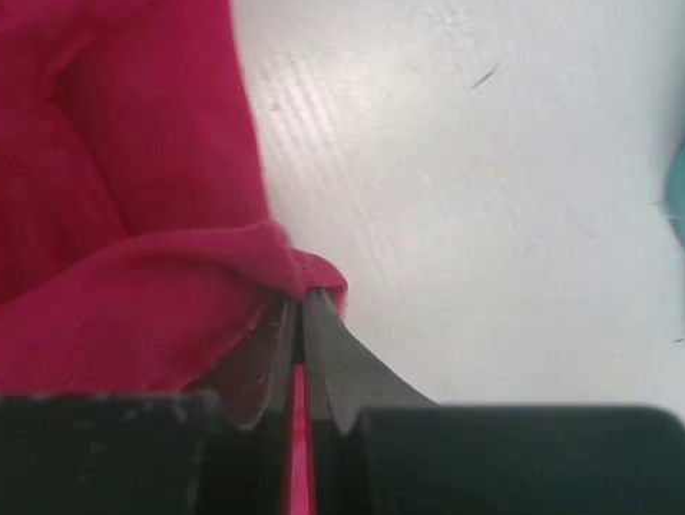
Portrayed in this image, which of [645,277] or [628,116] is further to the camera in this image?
[645,277]

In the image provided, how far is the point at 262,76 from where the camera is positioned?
0.653ft

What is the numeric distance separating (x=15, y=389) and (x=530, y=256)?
0.676ft

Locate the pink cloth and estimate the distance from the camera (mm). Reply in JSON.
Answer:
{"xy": [30, 138], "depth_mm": 175}

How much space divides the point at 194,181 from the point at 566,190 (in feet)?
0.522

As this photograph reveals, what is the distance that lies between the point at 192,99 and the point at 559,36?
147 millimetres

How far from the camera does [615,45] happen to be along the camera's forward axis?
232 millimetres

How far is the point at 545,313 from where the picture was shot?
0.872ft

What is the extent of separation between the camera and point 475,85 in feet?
0.728

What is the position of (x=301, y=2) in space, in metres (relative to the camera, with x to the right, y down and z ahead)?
(-0.015, -0.091, 0.195)

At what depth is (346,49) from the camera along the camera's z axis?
20.4cm

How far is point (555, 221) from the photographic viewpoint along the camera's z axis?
252 mm

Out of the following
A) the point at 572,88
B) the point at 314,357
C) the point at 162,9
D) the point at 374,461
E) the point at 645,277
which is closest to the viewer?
the point at 374,461

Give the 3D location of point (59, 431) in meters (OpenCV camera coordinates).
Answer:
(-0.016, 0.010, 0.032)

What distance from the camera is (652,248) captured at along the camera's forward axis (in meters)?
0.271

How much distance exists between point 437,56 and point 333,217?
7.4 centimetres

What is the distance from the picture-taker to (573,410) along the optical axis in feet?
0.115

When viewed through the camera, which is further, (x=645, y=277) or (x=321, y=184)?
(x=645, y=277)
